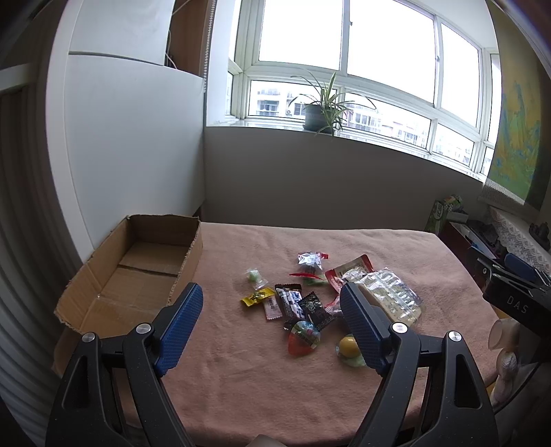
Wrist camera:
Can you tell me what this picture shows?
It shows black gripper fingers over a brownish-pink table with an open box and a scatter of small colourful items, in a room with large windows.
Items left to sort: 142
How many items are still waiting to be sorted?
142 items
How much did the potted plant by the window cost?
The photo can't tell me what the plant cost.
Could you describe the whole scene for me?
A wide table fills the middle of the view, with an open brown box on the left and a loose group of small, mostly packaged-looking items near the centre. Behind it are a grey wall and bright windows with a potted plant on the sill. Dark gripper fingers reach in from the bottom, and another black mechanical device is at the right edge.
How far is the point at (349, 346) to the white panel at (131, 151)? Roughly is fine.
around 514 millimeters
